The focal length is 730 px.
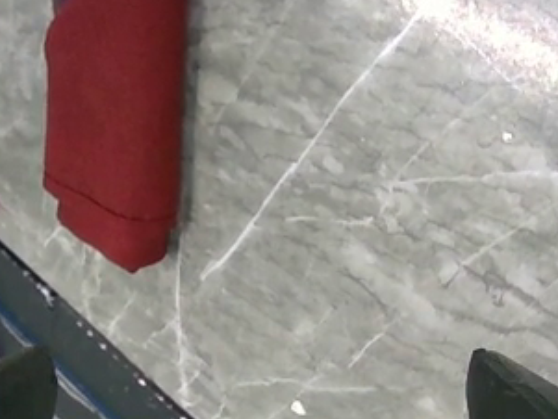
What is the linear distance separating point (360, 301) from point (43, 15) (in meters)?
0.224

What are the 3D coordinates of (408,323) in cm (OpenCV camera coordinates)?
(5.2, 4.6, 28.9)

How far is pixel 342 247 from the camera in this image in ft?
0.986

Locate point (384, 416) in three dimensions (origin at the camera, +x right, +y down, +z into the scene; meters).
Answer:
(0.047, 0.092, 0.317)

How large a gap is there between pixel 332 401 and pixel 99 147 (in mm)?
163

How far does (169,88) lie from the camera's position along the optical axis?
317 millimetres

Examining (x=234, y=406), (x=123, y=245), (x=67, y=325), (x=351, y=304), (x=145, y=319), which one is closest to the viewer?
(x=351, y=304)

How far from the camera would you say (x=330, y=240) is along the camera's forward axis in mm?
303

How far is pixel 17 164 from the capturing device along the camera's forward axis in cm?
46.2

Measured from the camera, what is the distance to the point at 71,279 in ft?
1.532

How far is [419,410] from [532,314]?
0.249 ft

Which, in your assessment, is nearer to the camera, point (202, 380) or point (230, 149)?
point (230, 149)

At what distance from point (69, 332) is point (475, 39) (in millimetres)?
359

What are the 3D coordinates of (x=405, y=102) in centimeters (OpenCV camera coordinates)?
(4.4, -3.7, 25.8)

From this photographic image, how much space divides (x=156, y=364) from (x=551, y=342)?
9.97 inches

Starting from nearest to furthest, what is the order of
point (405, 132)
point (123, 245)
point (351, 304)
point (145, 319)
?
point (405, 132) → point (351, 304) → point (123, 245) → point (145, 319)

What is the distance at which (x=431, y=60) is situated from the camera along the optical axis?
0.807ft

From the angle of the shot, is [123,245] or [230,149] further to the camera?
[123,245]

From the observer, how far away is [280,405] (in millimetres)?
363

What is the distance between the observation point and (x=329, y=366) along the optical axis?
331 mm

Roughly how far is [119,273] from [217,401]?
9.4cm

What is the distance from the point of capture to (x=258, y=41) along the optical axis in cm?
29.4

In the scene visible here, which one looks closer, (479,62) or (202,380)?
(479,62)
